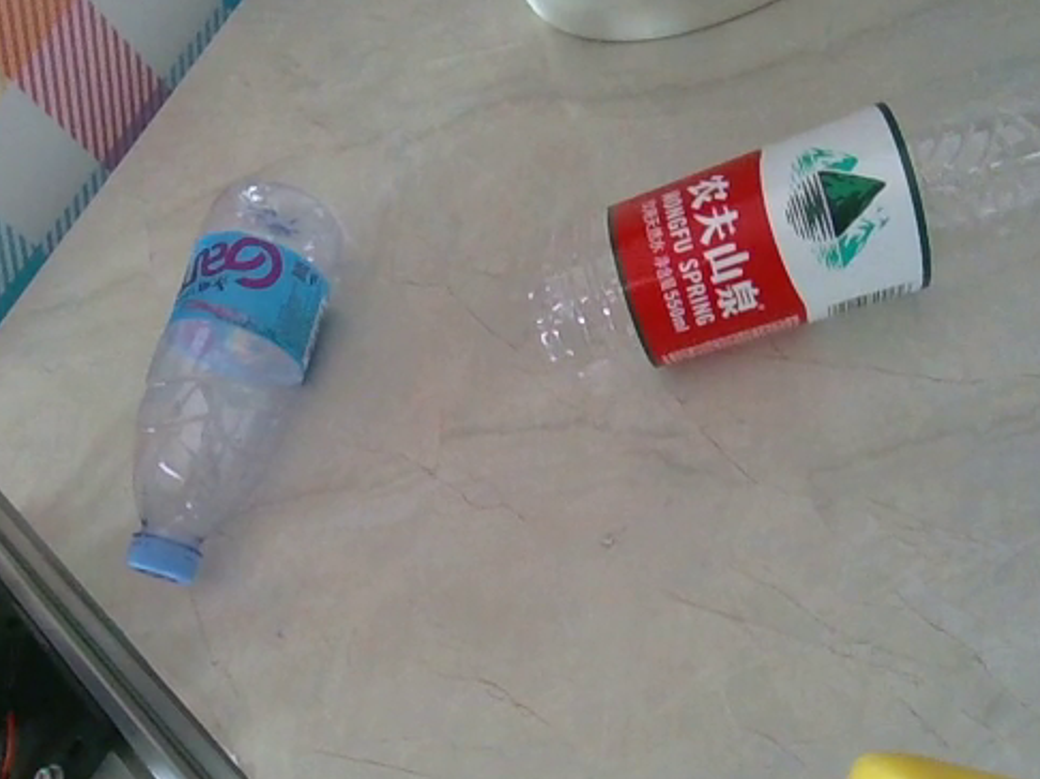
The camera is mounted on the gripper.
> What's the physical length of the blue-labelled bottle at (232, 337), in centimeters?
19.9 cm.
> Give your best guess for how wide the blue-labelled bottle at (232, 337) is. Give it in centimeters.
6.8 cm.
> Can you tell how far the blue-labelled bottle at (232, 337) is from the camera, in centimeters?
38.3 cm.
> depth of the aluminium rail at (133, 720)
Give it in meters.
0.398 m.
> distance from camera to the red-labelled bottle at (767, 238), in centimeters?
26.9 cm.
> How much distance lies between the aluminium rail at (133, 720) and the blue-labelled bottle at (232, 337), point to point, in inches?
7.3 in.
